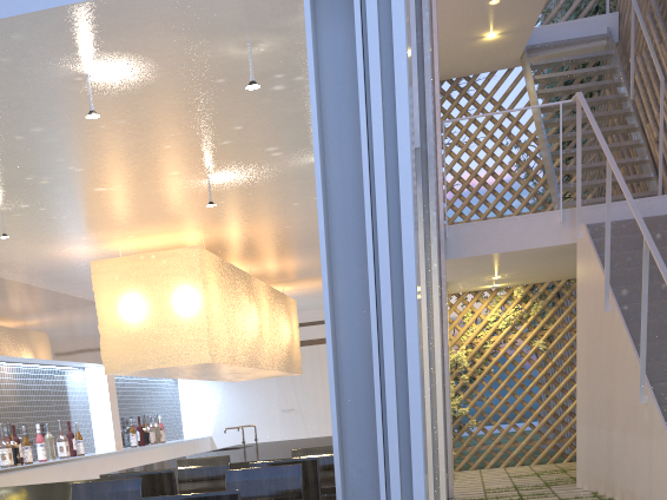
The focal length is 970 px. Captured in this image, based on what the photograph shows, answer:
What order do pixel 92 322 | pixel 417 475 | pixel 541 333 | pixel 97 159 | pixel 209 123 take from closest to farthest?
pixel 417 475 → pixel 209 123 → pixel 97 159 → pixel 92 322 → pixel 541 333

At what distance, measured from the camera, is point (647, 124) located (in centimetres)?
648

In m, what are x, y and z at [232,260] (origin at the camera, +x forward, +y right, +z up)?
(4.84, -0.46, -0.04)

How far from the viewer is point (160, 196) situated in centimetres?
341

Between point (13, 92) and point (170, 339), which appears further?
point (170, 339)

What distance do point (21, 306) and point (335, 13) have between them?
3.15m

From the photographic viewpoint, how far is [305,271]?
5.51 meters

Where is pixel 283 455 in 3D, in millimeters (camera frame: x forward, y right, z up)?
(3960, -184, -753)

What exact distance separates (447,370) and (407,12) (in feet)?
12.1

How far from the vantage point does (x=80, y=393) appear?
219 inches

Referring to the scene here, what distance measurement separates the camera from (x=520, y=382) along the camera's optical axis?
7414mm

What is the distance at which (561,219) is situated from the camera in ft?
18.4

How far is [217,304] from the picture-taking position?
414 centimetres

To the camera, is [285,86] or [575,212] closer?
[285,86]

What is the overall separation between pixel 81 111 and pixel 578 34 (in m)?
5.45

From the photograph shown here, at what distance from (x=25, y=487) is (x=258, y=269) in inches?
71.2

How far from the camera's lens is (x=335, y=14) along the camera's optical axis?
1.95 metres

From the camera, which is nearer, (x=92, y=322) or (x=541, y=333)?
(x=92, y=322)

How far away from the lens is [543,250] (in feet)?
18.9

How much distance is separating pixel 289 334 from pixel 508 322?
7.44 feet

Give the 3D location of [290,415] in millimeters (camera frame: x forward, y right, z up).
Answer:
(7449, -294, -1121)

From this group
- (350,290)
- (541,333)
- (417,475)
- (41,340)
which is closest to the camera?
(417,475)

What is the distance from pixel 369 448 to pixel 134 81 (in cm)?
97
